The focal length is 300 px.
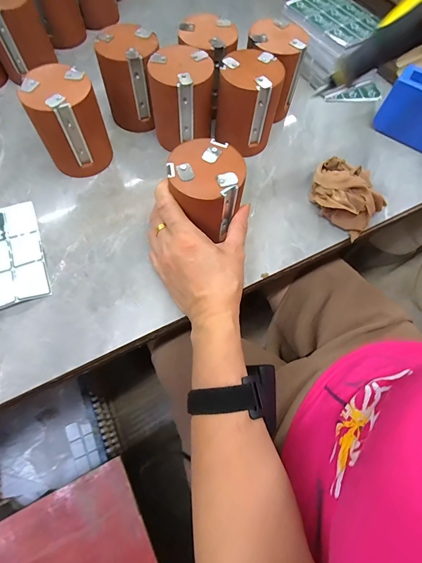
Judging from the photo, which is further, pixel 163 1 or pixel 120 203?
pixel 163 1

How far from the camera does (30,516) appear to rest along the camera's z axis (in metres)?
0.470

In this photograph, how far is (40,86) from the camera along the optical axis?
0.332 m

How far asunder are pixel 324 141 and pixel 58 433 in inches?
34.64

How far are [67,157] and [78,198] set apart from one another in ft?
0.169

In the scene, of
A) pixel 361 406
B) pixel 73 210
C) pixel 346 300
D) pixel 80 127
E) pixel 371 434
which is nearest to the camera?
pixel 371 434

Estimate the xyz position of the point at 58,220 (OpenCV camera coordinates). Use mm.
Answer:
(-189, -75, 374)

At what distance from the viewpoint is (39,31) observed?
437 mm

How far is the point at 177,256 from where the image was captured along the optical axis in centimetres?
29.6

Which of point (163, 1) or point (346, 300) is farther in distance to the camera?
point (163, 1)

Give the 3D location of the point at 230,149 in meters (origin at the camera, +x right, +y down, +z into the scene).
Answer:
(0.020, -0.135, 0.308)

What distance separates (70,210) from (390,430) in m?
0.404

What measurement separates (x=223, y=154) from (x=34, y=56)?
36.6 cm

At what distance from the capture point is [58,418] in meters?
0.778

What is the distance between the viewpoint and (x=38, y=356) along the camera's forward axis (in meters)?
0.313

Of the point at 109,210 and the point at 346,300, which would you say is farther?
the point at 346,300

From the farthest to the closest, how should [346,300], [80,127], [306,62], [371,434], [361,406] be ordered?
1. [306,62]
2. [346,300]
3. [80,127]
4. [361,406]
5. [371,434]

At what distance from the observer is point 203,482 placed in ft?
0.759

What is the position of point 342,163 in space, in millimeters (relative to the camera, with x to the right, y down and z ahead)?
(183, -163, 418)

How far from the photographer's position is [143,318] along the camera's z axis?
13.26 inches

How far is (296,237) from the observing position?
38.8cm

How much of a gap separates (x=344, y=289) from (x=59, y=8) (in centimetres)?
62.8

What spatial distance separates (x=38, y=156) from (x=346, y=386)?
0.480m
